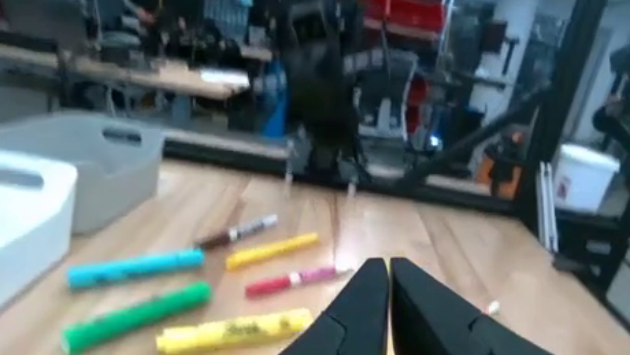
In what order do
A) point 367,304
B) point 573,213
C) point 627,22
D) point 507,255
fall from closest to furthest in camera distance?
point 367,304 → point 507,255 → point 573,213 → point 627,22

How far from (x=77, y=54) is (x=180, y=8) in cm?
219.1

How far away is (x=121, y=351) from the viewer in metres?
0.327

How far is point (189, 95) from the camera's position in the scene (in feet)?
6.965

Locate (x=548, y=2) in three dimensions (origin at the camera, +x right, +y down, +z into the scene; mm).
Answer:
(2086, -1566, 3875)

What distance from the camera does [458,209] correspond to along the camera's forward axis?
29.80 inches

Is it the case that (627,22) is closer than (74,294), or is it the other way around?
(74,294)

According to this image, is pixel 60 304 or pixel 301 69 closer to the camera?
pixel 60 304

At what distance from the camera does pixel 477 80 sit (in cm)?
380.9

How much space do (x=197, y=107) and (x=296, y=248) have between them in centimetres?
193.2

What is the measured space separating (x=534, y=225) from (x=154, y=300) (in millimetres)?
614

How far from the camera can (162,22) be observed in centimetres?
250.9

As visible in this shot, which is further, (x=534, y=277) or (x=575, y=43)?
(x=575, y=43)

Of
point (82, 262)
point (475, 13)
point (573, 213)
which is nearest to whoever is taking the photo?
point (82, 262)

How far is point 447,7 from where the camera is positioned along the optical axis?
12.385ft

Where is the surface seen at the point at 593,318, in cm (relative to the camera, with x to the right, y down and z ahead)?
(32.1, 16.2, 47.5)

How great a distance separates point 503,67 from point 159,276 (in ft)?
12.989

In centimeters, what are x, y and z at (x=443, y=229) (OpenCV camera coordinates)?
(19.6, 8.0, 66.3)

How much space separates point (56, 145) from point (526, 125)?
0.719m

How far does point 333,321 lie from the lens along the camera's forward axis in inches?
2.80

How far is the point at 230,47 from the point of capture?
263.5cm

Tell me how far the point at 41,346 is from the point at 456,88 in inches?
153.54

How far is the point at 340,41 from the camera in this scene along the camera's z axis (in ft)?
1.932
